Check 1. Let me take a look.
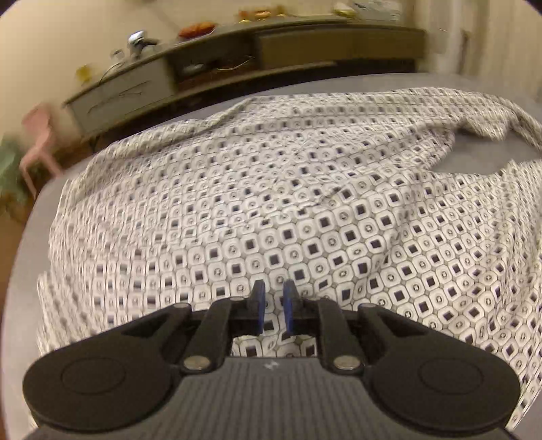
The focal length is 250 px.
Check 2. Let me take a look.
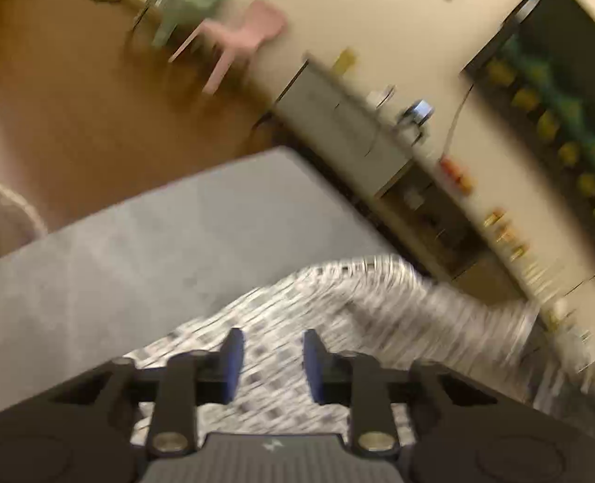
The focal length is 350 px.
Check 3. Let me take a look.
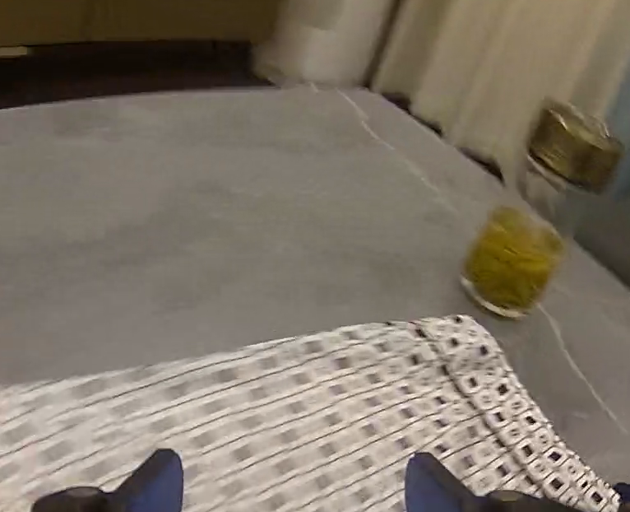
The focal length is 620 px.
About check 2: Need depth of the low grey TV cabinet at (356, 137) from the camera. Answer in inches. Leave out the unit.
60.8
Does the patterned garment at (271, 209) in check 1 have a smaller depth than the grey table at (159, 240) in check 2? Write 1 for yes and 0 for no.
1
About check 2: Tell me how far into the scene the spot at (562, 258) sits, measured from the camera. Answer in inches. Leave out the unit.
63.0
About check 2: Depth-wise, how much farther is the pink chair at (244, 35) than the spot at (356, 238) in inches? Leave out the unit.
53.7
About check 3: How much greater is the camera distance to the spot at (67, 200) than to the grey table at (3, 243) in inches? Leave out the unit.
2.3
